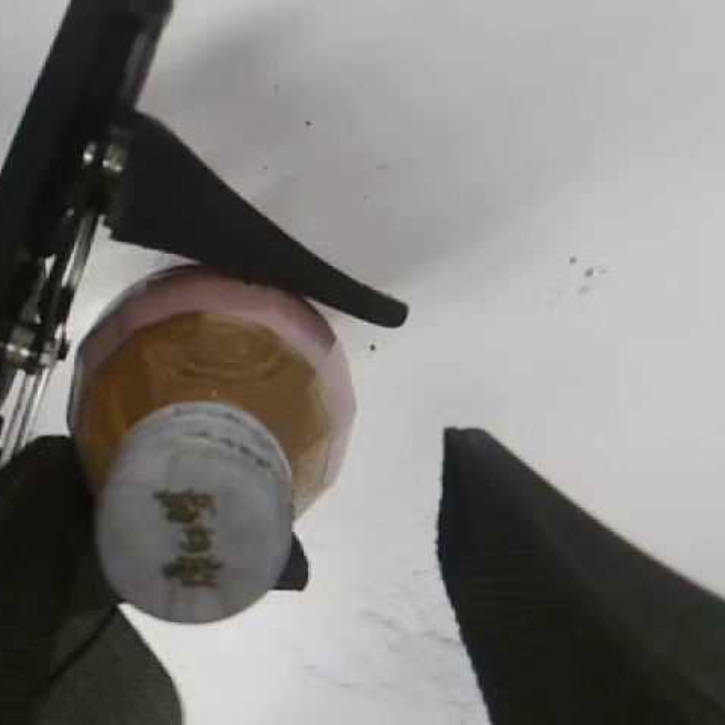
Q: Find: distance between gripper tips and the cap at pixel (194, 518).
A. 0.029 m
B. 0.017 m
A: A.
